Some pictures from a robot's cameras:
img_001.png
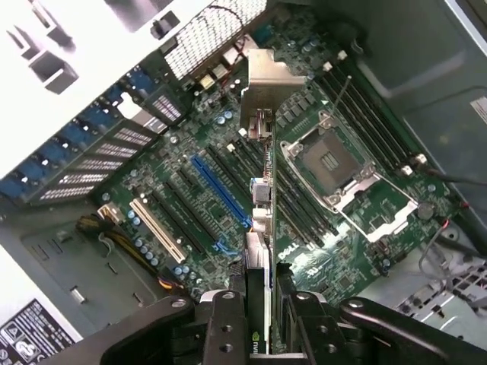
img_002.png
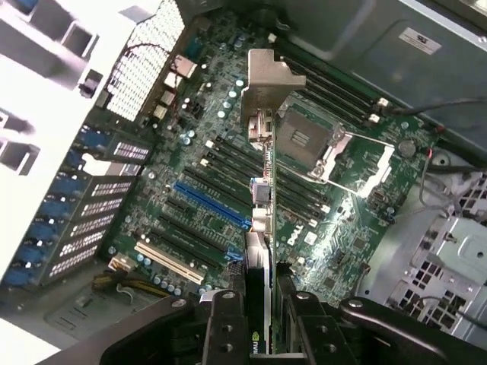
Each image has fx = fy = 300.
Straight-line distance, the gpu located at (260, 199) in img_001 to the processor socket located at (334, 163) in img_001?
21.2 centimeters.
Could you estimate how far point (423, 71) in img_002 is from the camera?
27.1 centimeters.
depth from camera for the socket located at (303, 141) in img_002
34.7 centimeters.
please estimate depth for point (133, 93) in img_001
22.6 centimeters.
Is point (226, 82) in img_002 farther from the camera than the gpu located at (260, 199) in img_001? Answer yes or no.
Yes.
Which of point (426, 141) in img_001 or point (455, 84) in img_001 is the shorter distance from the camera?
Point (455, 84) in img_001.
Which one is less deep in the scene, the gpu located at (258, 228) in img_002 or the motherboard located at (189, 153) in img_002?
The gpu.
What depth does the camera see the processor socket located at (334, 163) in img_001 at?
34.0 centimeters.
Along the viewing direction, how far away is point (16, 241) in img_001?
20.9 centimeters.
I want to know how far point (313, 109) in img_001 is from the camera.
33.7 centimeters.
